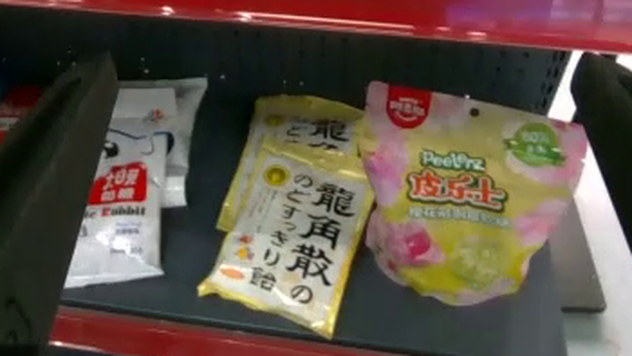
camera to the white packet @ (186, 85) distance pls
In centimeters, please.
72.7 cm, roughly.

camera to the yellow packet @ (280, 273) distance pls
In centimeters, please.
56.5 cm, roughly.

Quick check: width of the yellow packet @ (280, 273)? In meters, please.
About 0.119 m across.

